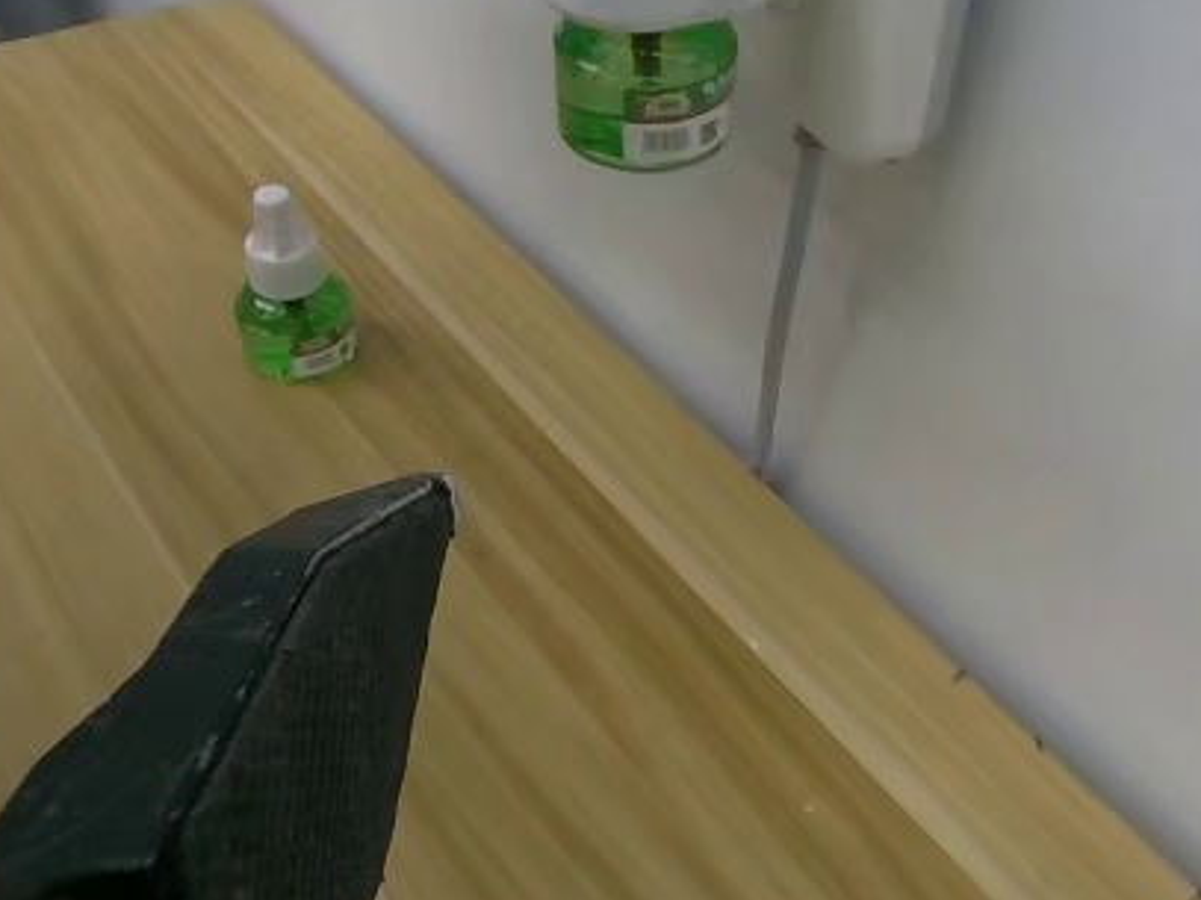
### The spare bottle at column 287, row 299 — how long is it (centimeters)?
Roughly 8.3cm.

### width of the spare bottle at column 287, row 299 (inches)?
It measures about 1.5in.

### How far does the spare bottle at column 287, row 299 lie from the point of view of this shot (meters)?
Somewhere near 0.452m.

